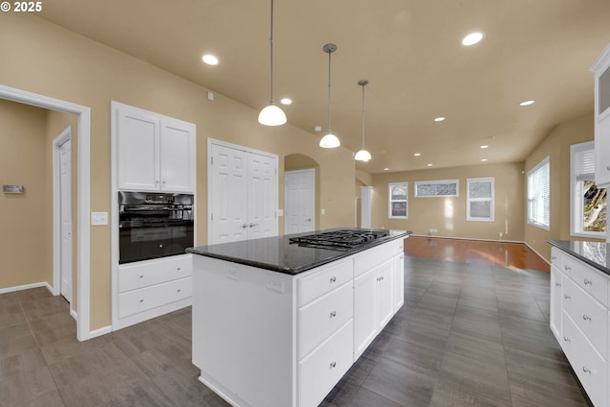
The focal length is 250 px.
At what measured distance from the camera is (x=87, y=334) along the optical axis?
7.72 ft

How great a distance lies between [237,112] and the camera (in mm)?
3805

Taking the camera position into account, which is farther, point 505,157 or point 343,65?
point 505,157

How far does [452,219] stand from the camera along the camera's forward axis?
32.0 ft

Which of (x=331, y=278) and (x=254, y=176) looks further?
(x=254, y=176)

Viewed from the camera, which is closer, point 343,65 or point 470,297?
point 343,65

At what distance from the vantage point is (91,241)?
2408mm

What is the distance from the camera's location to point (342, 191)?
20.6ft

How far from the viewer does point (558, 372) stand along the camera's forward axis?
6.18 ft

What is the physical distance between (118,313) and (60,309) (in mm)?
1160

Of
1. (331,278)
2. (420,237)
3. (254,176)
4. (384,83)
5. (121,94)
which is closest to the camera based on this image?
(331,278)

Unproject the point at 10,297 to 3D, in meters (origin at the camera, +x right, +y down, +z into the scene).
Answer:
(-3.93, 1.25, 3.40)

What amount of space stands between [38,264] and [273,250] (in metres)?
4.29

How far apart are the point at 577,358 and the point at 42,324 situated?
463cm

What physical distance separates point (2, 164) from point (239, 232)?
333 cm

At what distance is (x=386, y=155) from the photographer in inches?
301

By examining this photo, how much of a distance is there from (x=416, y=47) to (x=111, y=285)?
3809mm

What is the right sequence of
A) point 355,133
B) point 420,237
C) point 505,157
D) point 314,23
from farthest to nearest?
point 420,237
point 505,157
point 355,133
point 314,23

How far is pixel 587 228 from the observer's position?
4.34 metres

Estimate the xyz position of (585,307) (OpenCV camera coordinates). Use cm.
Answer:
(175, 65, 158)

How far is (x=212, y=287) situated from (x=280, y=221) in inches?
111

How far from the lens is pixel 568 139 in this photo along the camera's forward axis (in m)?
4.61

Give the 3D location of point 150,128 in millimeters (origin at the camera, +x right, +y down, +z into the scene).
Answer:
(-1694, -824, 2789)
